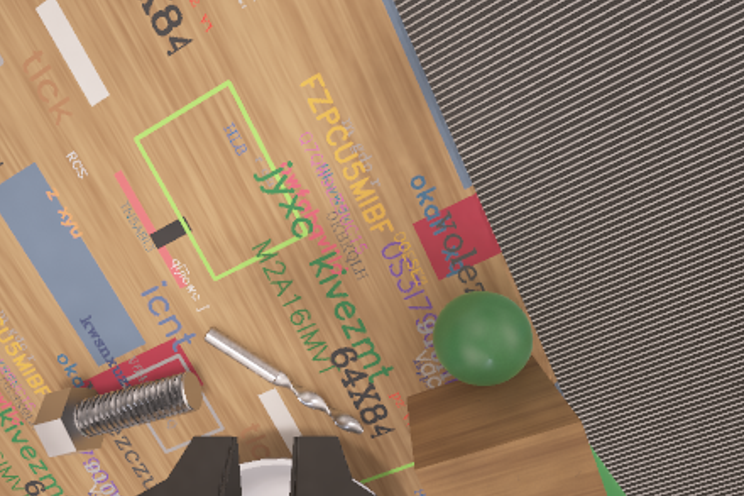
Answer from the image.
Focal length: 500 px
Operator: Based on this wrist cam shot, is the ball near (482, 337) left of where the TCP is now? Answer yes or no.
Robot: no
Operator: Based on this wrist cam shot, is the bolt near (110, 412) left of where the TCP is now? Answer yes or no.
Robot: yes
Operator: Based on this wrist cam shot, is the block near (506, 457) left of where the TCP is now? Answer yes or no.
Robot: no
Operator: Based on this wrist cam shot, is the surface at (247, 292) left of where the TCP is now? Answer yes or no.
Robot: yes
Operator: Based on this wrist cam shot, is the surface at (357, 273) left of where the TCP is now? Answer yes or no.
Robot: no
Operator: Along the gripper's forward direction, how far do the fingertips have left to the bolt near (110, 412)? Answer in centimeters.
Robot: About 12.4 cm.
